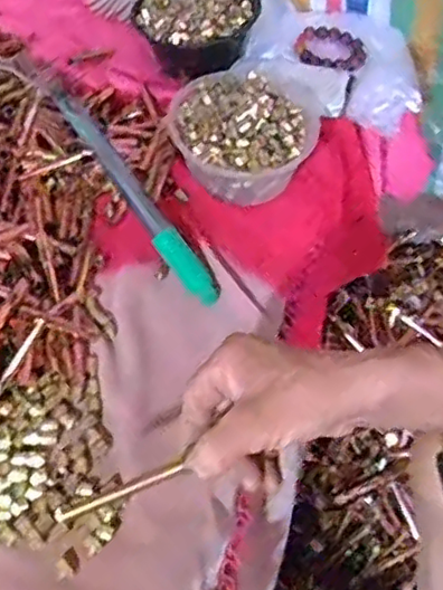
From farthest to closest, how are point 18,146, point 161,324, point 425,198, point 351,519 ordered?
point 425,198 → point 351,519 → point 18,146 → point 161,324

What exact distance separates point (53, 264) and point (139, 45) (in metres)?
0.369

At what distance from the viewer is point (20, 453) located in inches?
23.76

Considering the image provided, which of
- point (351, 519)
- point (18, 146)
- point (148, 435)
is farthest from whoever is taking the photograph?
point (351, 519)

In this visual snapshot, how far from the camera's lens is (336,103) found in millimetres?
806

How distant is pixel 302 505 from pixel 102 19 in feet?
2.300

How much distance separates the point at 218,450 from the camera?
0.443 metres

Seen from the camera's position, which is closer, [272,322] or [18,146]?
[272,322]

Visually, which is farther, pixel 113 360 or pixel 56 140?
pixel 56 140

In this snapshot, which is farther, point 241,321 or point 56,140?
point 56,140

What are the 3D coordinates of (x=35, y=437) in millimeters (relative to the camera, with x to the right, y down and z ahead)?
(-157, 118, 610)

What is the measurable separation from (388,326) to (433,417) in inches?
25.93

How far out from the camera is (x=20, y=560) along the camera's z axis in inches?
21.85

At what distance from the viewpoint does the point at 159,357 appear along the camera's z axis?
0.652m

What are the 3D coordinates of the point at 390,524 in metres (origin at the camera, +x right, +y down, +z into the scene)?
(0.206, 0.275, 0.895)

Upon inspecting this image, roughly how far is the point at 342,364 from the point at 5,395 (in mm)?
324

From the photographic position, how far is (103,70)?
88.3 centimetres

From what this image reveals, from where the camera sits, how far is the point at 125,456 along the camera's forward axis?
1.970 ft

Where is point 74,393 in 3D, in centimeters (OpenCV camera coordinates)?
(-13.0, 8.6, 63.4)

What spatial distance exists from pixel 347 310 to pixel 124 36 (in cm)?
51.5

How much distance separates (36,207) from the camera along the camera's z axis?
744 millimetres

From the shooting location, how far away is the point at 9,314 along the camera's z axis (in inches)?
24.07

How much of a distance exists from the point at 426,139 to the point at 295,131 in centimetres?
39.1
